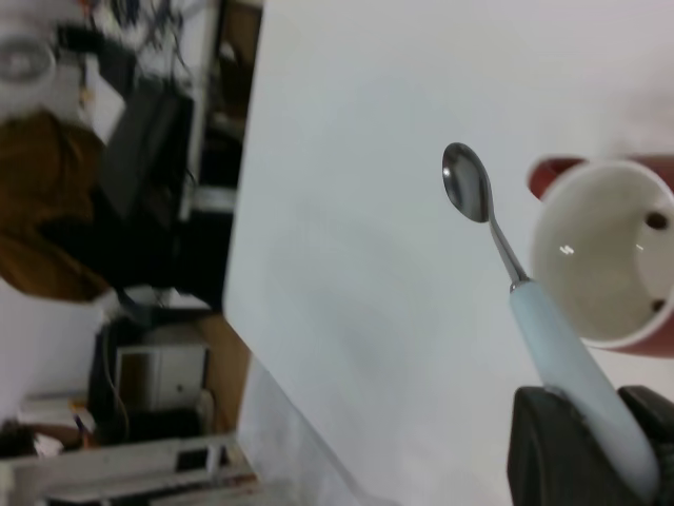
**Does the surface at <409, 176> or the red cup near <606, 253> sit farther from the camera?**
the surface at <409, 176>

**Which is farther from the spot the photo was taken from, the surface at <173, 461> or the surface at <180, 397>?**
the surface at <180, 397>

**Quick one: depth of the surface at <574, 103> (meters)?**
0.386 m

